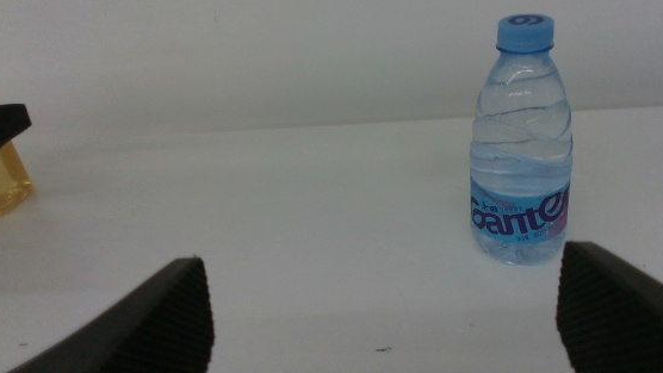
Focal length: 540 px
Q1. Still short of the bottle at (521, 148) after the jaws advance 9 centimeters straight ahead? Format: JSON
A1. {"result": true}

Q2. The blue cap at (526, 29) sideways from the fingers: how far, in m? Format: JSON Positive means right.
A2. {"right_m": 0.085}

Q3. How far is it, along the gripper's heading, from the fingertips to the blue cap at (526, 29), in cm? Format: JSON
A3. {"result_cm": 21.5}

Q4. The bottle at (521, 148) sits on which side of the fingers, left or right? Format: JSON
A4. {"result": "right"}

